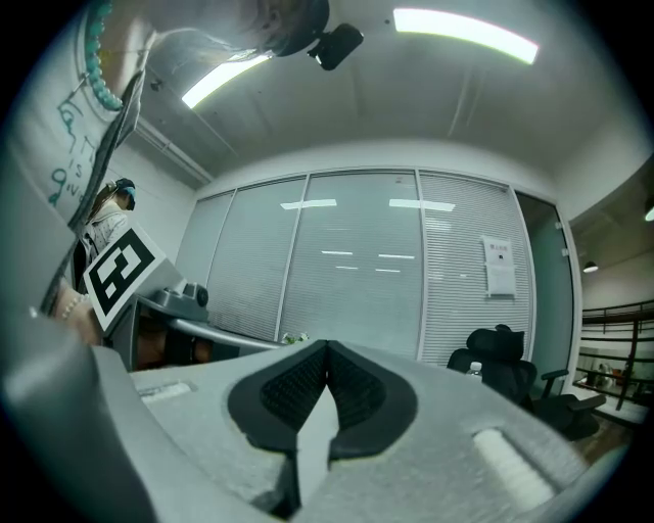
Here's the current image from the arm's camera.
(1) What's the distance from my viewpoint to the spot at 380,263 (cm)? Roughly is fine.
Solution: 117 centimetres
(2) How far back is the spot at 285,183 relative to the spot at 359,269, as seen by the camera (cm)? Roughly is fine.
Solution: 47 centimetres
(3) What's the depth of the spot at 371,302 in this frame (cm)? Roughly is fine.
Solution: 111 centimetres
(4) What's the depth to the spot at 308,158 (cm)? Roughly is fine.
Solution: 167 centimetres
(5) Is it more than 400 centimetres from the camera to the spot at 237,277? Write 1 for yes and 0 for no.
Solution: 0
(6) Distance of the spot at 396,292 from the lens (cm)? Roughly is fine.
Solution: 108 centimetres
